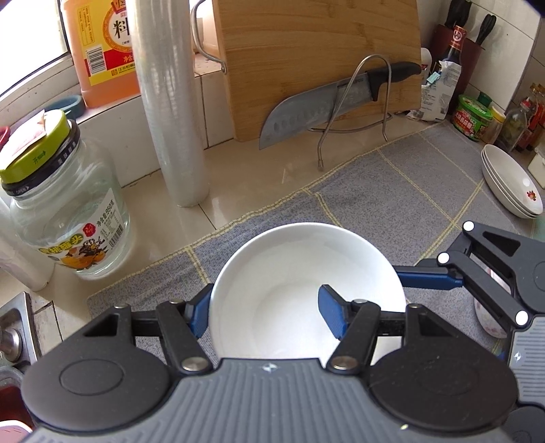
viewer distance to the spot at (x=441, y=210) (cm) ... 29.7
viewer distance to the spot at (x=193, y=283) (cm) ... 22.1
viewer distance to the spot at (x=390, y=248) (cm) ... 25.5
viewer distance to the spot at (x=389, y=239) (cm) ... 26.2
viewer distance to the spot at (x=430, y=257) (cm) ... 25.3
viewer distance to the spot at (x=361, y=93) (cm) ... 28.4
